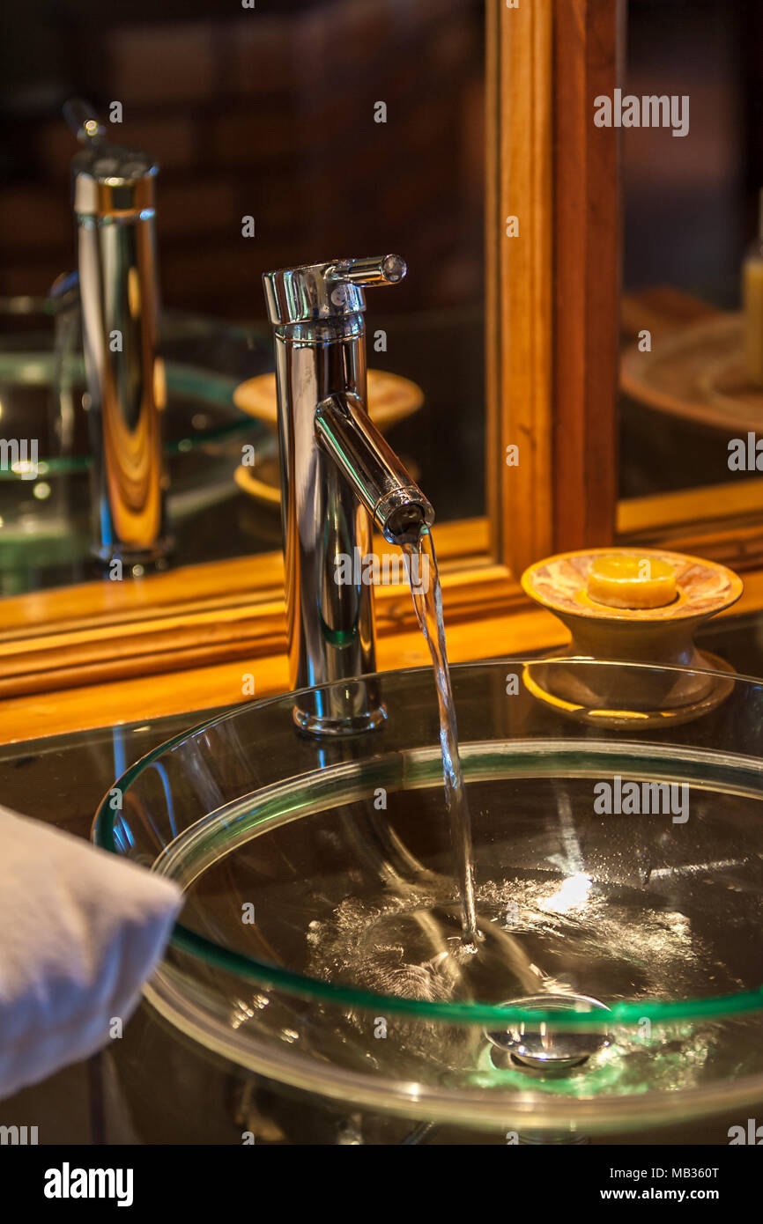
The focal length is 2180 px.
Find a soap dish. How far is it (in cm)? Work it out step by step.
Pixel: (632, 643)
Edge pixels: (527, 593), (732, 670)
Apparent span = sqrt((732 - 527)^2 + (670 - 593)^2) = 219 px
Actual span: about 14.5 cm
Depth = focal length * actual span / apparent span = 2180 * 14.5 / 219 = 144.3 cm
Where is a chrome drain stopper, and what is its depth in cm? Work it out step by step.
Pixel: (548, 1037)
Edge pixels: (490, 1050), (605, 1025)
Apparent span = sqrt((605 - 490)^2 + (1050 - 1025)^2) = 118 px
Actual span: about 6.5 cm
Depth = focal length * actual span / apparent span = 2180 * 6.5 / 118 = 120.1 cm
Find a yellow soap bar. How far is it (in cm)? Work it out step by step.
Pixel: (631, 581)
Edge pixels: (588, 579), (675, 584)
Apparent span = sqrt((675 - 588)^2 + (584 - 579)^2) = 87 px
Actual span: about 5.8 cm
Depth = focal length * actual span / apparent span = 2180 * 5.8 / 87 = 145.3 cm
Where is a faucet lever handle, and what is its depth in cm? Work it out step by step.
Pixel: (369, 270)
Edge pixels: (326, 273), (407, 269)
Apparent span = sqrt((407 - 326)^2 + (273 - 269)^2) = 81 px
Actual span: about 4.6 cm
Depth = focal length * actual span / apparent span = 2180 * 4.6 / 81 = 123.8 cm
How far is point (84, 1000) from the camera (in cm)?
101.7
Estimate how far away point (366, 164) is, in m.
1.64
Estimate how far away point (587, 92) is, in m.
1.55
